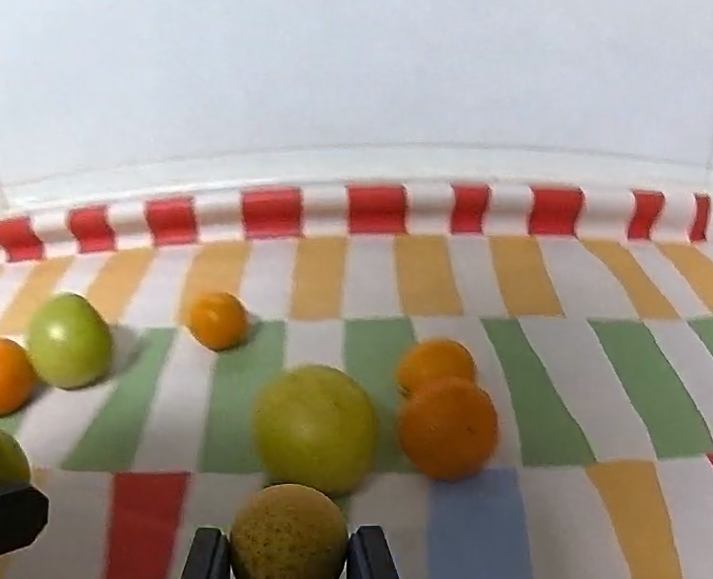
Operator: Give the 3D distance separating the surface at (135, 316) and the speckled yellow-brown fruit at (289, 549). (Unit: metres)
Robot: ~0.275 metres.
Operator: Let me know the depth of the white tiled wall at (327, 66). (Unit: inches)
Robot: ~15.5 inches.
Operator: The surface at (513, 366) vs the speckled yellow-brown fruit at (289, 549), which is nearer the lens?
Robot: The speckled yellow-brown fruit at (289, 549).
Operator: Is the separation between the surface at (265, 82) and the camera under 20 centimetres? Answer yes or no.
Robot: No.
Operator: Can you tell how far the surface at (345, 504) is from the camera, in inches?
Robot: ~8.8 inches.
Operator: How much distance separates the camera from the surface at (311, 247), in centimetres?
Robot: ~41.8 centimetres.
